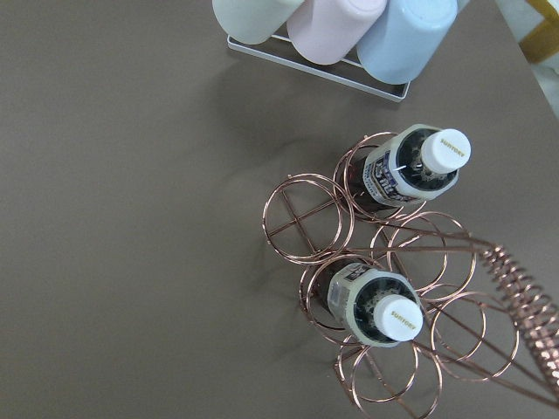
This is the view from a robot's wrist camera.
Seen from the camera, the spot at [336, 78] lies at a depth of 50.0 cm.
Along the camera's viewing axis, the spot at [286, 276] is 49.7 cm out.
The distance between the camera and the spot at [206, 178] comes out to 49.3 cm.
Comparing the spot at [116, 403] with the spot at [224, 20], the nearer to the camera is the spot at [224, 20].
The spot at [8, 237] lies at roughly 47.4 cm from the camera.
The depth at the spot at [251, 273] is 49.4 cm.
